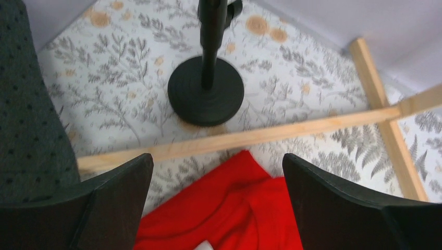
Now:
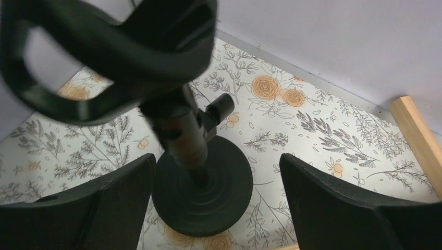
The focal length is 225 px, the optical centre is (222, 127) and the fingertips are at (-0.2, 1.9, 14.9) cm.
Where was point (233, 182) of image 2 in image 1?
[229, 89]
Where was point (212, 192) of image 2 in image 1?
[214, 95]
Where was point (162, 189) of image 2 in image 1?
[177, 90]
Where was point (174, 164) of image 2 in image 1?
[189, 68]
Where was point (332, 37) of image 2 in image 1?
out of view
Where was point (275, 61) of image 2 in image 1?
[266, 5]
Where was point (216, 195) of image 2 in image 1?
[217, 97]
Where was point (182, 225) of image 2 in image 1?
[192, 115]
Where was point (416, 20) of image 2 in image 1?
out of view
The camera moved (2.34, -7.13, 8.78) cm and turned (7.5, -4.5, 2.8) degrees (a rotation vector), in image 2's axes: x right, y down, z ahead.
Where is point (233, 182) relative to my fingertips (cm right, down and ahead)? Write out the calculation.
Match in image 1: (229, 89)
Lens distortion: small
Corrected for the turn = (229, 89) rotated by (-7.5, 4.5, -2.8) degrees = (245, 118)
Parallax in y = 118 − 182 = -64 px
Pixels from centre = 118 − 127 = -9 px
Depth = (focal length × move down − pixels from centre × move ahead) / parallax = (225 × (-7.13) − (-9) × 8.78) / (-64) = (-1604.25 − (-79.02)) / (-64) = -1525.23 / (-64) = 23.8 cm
Right of the camera = (x − centre x) × depth / focal length = (233 − 222) × 23.8 / 225 = 1.2 cm
Down from the camera = (y − centre y) × depth / focal length = (182 − 127) × 23.8 / 225 = 5.8 cm
From the fingertips = (right, down, depth) − fingertips = (1.2, 5.8, 23.8) − (-0.2, 1.9, 14.9) = (1.4, 3.9, 8.9) cm
Between the fingers? no
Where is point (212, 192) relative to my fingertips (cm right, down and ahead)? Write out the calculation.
Match in image 1: (214, 95)
Lens distortion: small
Corrected for the turn = (214, 95) rotated by (-7.5, 4.5, -2.8) degrees = (231, 125)
Parallax in y = 125 − 192 = -67 px
Pixels from centre = 125 − 127 = -2 px
Depth = (focal length × move down − pixels from centre × move ahead) / parallax = (225 × (-7.13) − (-2) × 8.78) / (-67) = (-1604.25 − (-17.56)) / (-67) = -1586.69 / (-67) = 23.7 cm
Right of the camera = (x − centre x) × depth / focal length = (212 − 222) × 23.7 / 225 = -1.1 cm
Down from the camera = (y − centre y) × depth / focal length = (192 − 127) × 23.7 / 225 = 6.8 cm
From the fingertips = (right, down, depth) − fingertips = (-1.1, 6.8, 23.7) − (-0.2, 1.9, 14.9) = (-0.9, 4.9, 8.8) cm
Between the fingers? no
